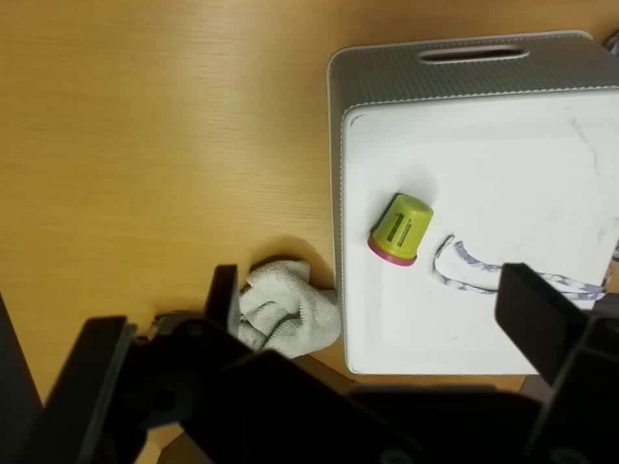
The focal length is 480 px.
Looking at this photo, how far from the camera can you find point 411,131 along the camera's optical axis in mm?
433

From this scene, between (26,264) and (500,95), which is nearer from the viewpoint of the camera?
(500,95)

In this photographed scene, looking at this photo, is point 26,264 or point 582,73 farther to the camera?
point 26,264

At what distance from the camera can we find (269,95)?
1.914 ft

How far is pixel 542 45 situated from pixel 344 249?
300 millimetres

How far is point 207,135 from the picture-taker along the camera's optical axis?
61.4cm

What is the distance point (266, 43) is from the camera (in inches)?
21.64

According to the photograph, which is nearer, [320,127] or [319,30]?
[319,30]

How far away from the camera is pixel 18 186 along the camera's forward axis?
664 millimetres

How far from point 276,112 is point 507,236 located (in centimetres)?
30.3

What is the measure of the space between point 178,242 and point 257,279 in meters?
0.133

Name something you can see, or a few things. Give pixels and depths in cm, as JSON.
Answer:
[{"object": "yellow container", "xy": [402, 228], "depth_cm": 45.8}, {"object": "white bucket", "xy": [494, 160], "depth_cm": 44.7}]

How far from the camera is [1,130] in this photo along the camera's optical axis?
0.615 m

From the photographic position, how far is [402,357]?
1.953 ft

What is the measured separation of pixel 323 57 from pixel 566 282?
1.197 feet

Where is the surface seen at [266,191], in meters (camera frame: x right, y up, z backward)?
(-0.059, 0.056, -0.656)

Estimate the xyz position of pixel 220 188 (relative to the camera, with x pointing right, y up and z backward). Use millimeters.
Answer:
(-124, 61, -657)

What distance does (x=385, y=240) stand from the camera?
1.538 feet
